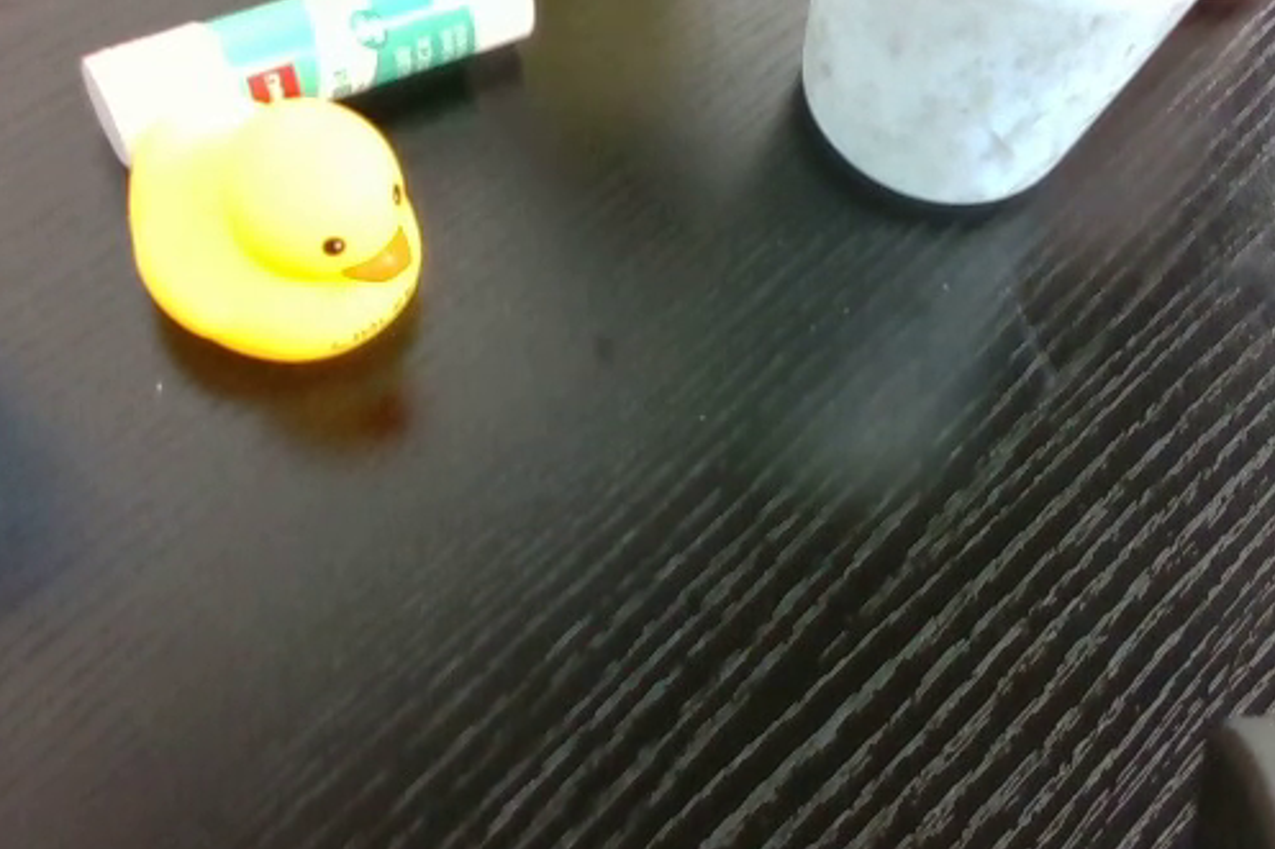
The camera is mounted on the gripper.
### Swinging the camera left or right would put the yellow round toy closer to the centre of view. Which is it?
left

### If this photo were printed mirror-reversed across a two-page spread, which page would the yellow round toy be on, left or right?
right

